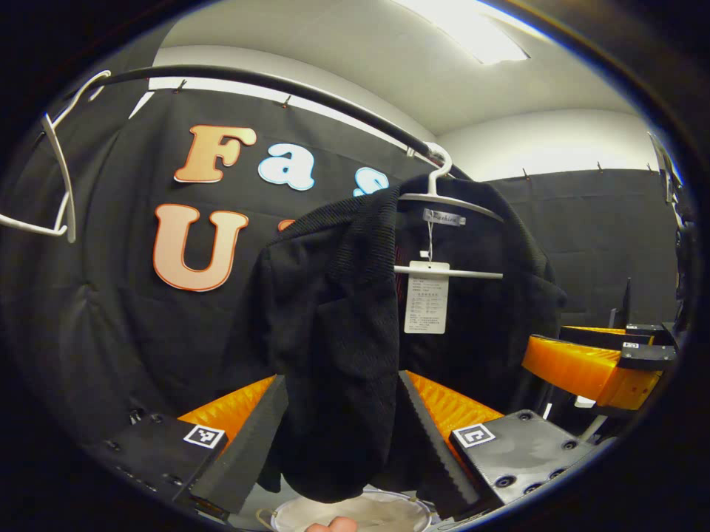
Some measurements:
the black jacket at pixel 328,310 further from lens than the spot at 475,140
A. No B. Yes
A. No
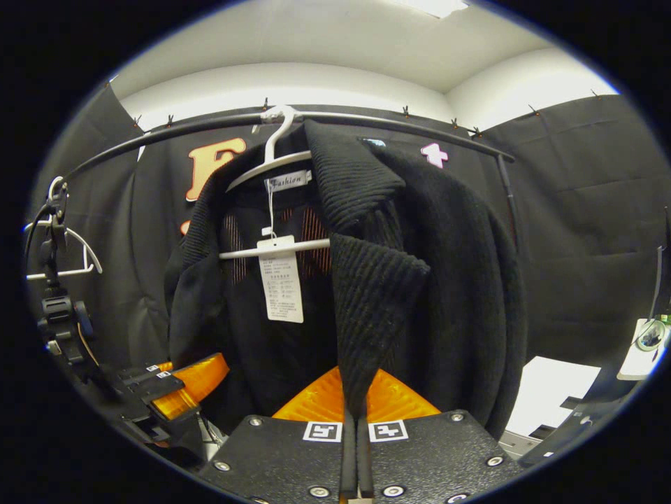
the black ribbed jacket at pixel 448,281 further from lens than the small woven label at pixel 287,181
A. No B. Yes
A. No
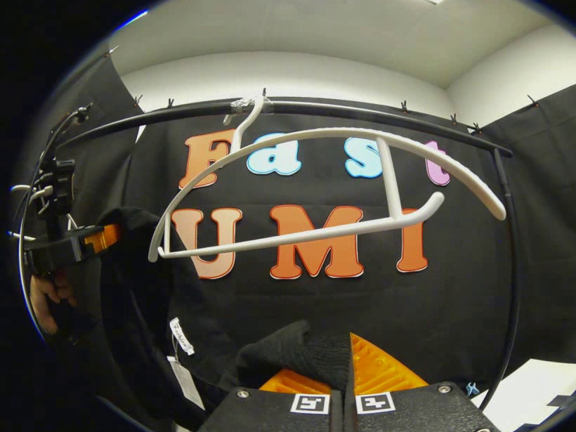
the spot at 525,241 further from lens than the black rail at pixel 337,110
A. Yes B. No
A. Yes
